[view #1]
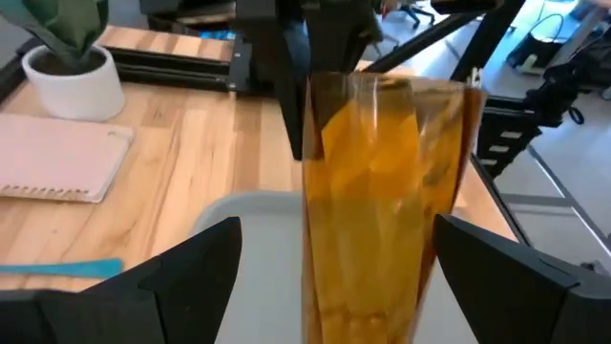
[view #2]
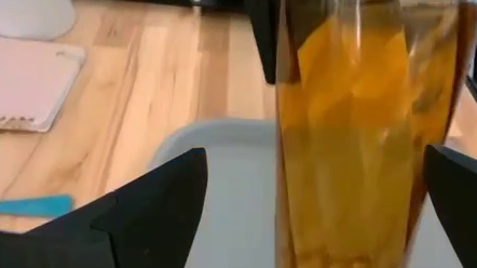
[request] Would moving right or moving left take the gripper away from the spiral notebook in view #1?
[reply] right
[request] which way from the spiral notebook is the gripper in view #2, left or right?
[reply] right
